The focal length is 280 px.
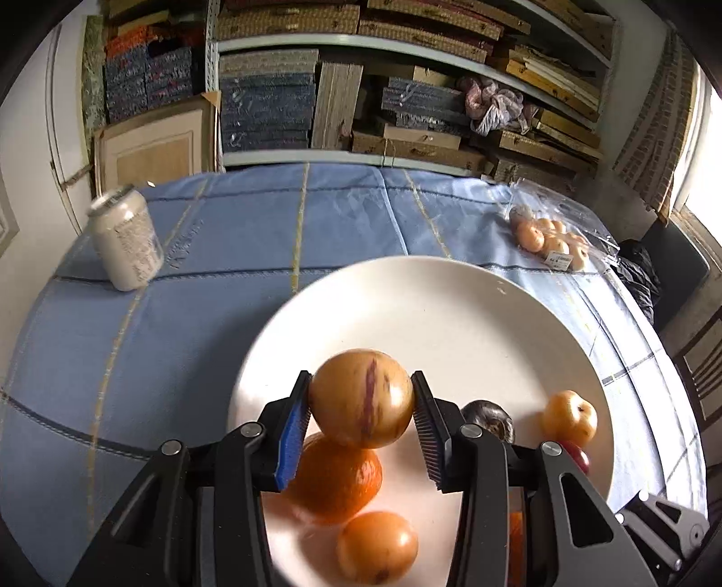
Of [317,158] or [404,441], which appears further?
[317,158]

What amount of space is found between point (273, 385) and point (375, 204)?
0.881 ft

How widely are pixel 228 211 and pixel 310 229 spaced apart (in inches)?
4.51

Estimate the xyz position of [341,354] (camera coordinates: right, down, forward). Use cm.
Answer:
(-0.8, 1.9, 10.9)

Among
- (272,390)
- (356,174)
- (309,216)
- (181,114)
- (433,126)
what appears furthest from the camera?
(433,126)

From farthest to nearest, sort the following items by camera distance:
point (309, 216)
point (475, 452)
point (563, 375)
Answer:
point (309, 216) > point (563, 375) > point (475, 452)

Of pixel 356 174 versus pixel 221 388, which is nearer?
pixel 221 388

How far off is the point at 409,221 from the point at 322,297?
0.19 meters

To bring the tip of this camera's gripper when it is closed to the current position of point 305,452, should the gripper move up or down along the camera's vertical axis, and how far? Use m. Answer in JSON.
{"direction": "down", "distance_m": 0.027}

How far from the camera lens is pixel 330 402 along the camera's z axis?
0.10 meters

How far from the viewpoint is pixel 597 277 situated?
1.051 ft

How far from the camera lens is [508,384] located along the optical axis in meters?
0.18

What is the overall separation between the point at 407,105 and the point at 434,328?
1094 millimetres

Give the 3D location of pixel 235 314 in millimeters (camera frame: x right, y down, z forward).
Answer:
(-100, 5, 203)

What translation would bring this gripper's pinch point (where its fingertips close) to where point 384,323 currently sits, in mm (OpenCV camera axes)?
(16, -23, 71)

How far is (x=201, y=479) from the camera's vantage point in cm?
6.1

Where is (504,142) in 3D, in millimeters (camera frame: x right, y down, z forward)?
(598, -693, 906)

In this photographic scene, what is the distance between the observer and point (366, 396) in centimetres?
9.3

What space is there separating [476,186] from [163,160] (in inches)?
43.93

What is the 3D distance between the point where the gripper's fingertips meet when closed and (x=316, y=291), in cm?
7.3

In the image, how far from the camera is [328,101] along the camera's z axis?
887 millimetres

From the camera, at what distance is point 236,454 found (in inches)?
2.54

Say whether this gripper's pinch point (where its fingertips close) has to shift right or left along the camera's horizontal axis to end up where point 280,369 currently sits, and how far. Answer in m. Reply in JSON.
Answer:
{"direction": "left", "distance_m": 0.047}

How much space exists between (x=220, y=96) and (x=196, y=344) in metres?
1.10

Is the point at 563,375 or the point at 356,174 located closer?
the point at 563,375

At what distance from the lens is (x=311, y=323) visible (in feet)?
0.57

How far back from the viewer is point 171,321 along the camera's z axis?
18.8cm
